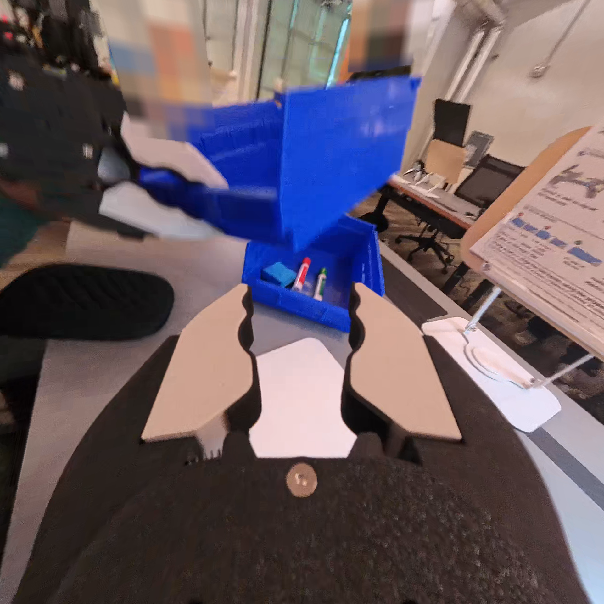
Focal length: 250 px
Report the depth value at the small white whiteboard at (x=294, y=392). Measure in cm. About 32.5 centimeters
Could you estimate how far the blue eraser at (x=278, y=274) is from the camera (cm)? About 46.5 centimeters
Give me the depth of the green-capped marker at (x=321, y=282). Measure in cm. About 50.1 centimeters
